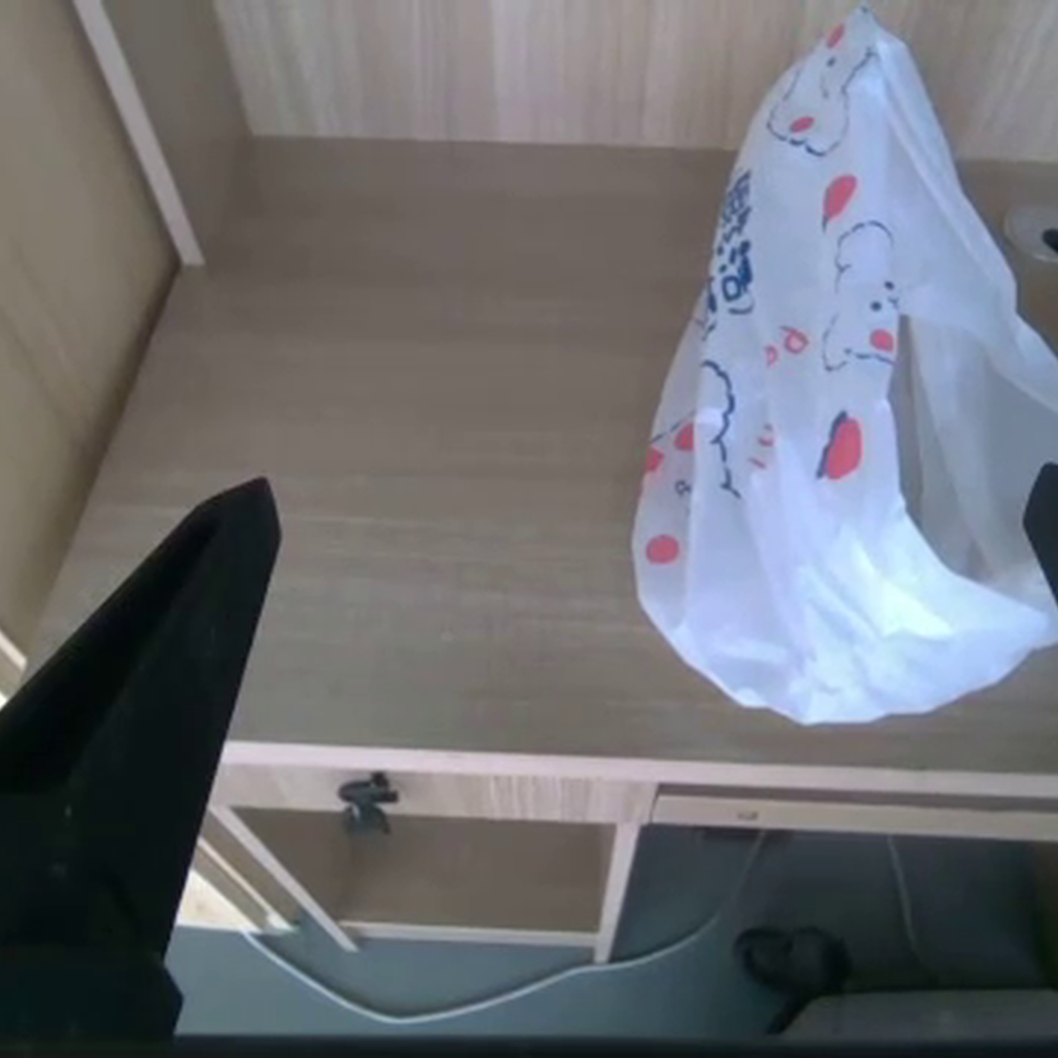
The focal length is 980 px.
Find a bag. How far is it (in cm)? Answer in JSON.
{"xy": [847, 612], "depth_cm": 41.4}
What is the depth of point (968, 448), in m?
0.54
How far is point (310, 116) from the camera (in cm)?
70.9
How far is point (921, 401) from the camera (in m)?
0.57
